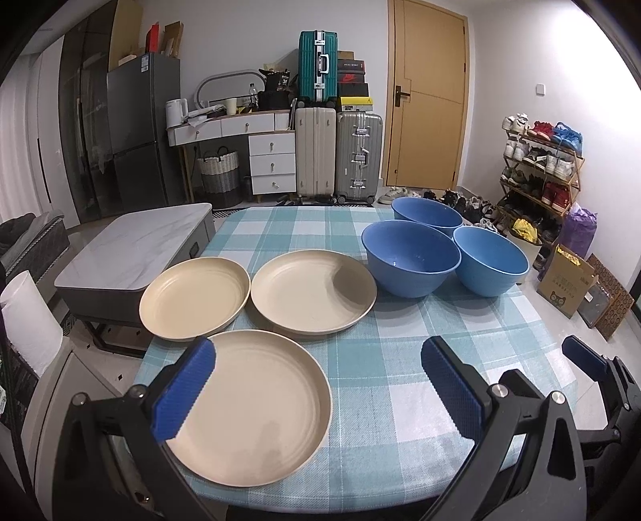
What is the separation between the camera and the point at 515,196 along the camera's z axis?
4.786 feet

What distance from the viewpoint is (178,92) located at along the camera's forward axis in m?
1.524

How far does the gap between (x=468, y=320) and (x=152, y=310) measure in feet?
1.719

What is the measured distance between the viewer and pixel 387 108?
190.9 centimetres

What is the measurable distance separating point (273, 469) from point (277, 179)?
1849 mm

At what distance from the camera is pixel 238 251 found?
1.670 feet

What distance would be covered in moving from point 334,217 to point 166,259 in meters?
0.510

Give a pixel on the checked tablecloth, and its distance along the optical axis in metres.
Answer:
[380, 360], 0.298 metres

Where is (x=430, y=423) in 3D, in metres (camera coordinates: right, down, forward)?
(0.129, 0.181, 0.220)

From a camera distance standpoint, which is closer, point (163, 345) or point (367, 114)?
point (163, 345)

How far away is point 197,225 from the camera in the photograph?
2.712ft

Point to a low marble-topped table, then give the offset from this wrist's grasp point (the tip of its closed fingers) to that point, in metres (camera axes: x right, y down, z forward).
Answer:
(136,248), offset (-0.636, -0.096, 0.557)

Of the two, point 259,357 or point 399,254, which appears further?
point 399,254

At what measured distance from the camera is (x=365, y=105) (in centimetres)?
158.6

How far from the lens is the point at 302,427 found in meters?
0.217

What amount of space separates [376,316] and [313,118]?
5.327ft

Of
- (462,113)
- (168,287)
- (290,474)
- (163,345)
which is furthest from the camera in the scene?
(462,113)

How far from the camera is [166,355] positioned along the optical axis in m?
0.285

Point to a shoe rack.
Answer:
[541,168]

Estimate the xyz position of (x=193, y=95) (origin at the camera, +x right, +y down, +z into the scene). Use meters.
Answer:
(-1.127, -1.539, 1.612)
